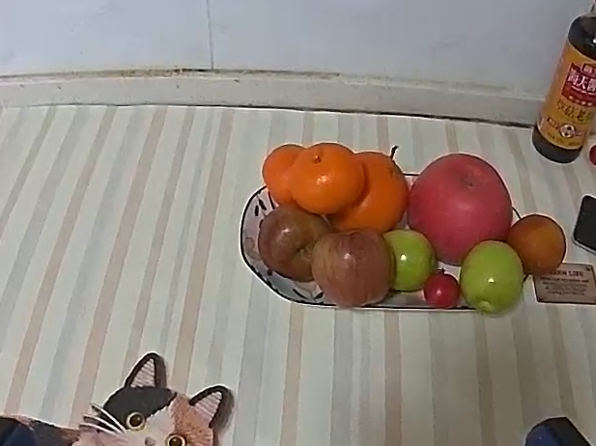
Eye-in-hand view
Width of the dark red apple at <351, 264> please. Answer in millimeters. 64 mm
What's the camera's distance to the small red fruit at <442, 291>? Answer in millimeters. 484 mm
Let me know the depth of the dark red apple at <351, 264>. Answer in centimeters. 45.8 cm
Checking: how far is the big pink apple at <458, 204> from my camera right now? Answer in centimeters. 49.6 cm
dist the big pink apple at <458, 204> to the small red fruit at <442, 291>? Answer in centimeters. 7.7 cm
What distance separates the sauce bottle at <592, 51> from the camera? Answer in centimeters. 52.1 cm
